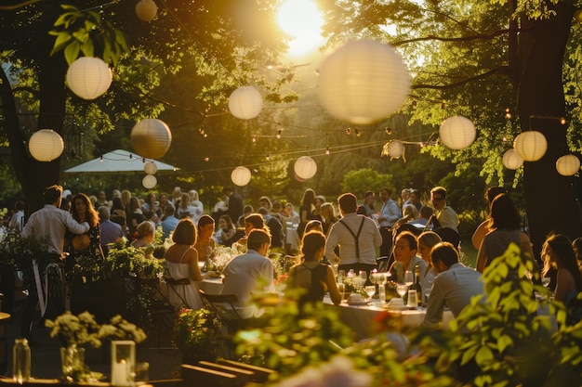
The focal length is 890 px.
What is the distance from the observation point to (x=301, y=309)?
346 cm

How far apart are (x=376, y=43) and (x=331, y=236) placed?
15.5ft

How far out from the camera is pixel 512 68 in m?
14.1

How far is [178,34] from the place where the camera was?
17.5 m

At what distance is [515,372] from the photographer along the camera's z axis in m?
3.17

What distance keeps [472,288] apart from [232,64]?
12502 mm

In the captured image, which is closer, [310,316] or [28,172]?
[310,316]

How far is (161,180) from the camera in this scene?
42094 millimetres

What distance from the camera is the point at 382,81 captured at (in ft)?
19.1

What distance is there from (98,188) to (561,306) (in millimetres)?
39025

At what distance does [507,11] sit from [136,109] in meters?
8.86

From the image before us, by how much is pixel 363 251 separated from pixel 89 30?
258 inches

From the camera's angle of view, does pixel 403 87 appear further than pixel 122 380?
Yes

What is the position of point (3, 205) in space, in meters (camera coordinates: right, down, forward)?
(-12.57, 0.53, 38.75)

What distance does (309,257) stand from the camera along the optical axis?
727cm

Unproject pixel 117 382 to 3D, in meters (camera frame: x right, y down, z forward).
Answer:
(-0.72, 0.79, 3.69)

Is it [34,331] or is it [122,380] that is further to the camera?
[34,331]

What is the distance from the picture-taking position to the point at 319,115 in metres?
67.1

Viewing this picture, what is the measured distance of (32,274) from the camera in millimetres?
9875

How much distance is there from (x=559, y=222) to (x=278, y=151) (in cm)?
2947

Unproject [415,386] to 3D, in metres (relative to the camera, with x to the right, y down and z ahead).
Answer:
(0.40, 0.63, 2.87)

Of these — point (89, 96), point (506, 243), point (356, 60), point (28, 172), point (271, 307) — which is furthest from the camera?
point (28, 172)

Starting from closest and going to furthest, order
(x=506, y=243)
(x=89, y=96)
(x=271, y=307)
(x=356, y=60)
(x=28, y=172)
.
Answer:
(x=271, y=307)
(x=356, y=60)
(x=506, y=243)
(x=89, y=96)
(x=28, y=172)
